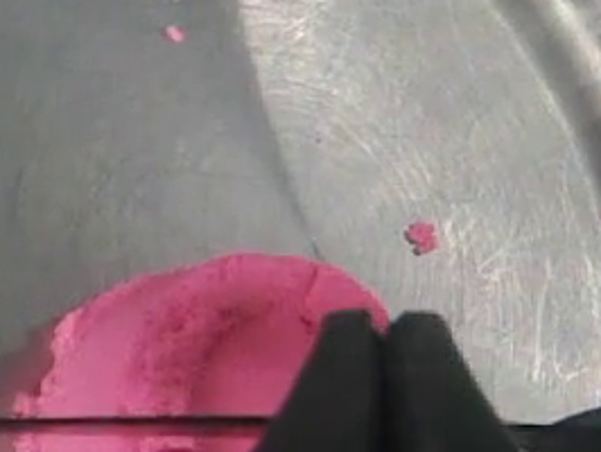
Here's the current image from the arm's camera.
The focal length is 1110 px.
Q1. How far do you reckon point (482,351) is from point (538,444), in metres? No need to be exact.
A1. 0.04 m

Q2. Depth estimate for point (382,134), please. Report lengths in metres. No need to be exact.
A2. 0.25 m

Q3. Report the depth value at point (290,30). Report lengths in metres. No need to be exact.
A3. 0.25 m

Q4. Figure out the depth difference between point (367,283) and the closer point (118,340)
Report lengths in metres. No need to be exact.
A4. 0.06 m

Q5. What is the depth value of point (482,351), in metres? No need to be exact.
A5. 0.25 m

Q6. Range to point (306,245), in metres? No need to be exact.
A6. 0.23 m

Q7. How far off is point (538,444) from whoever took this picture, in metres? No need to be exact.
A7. 0.22 m

